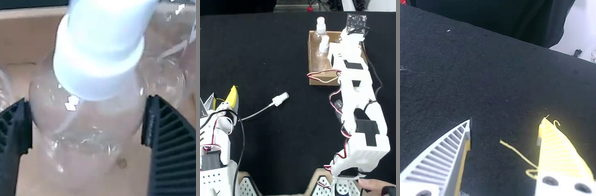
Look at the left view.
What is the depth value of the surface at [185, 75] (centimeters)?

approximately 17.2 cm

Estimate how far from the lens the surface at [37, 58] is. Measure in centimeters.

approximately 21.6 cm

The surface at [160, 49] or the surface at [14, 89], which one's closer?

the surface at [160, 49]

